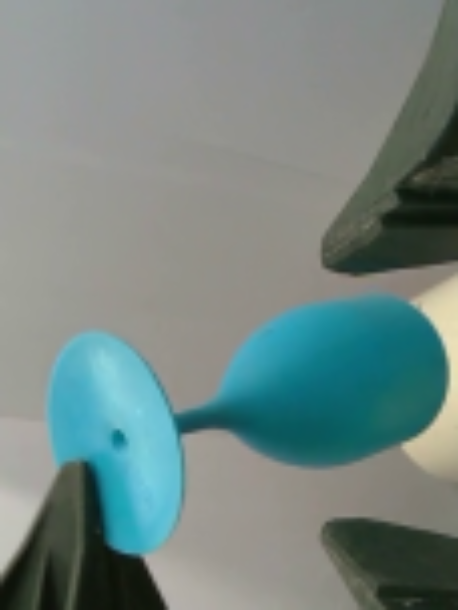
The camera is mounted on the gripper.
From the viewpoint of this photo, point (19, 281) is 72 cm away.
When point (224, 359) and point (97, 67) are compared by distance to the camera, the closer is point (97, 67).
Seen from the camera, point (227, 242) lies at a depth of 72 cm.
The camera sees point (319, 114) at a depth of 64 cm.
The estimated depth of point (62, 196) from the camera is 67 cm.
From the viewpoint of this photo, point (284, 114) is 63 cm away.
